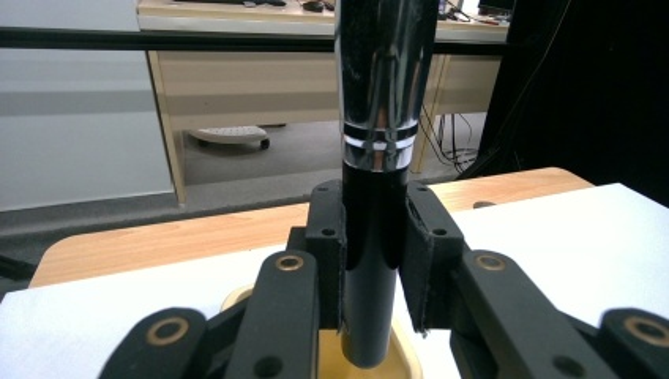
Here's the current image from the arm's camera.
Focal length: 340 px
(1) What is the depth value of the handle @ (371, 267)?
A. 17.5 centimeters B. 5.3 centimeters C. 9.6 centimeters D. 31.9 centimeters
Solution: C
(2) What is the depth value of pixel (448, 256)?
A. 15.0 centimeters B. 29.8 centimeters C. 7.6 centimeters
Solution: C
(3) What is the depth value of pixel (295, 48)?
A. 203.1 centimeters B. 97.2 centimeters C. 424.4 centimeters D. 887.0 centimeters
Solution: B
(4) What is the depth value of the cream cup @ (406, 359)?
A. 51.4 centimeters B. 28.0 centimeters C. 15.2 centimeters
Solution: C
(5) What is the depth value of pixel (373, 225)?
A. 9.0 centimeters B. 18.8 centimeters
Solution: A
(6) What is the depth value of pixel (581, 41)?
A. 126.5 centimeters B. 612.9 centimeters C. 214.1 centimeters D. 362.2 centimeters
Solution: A
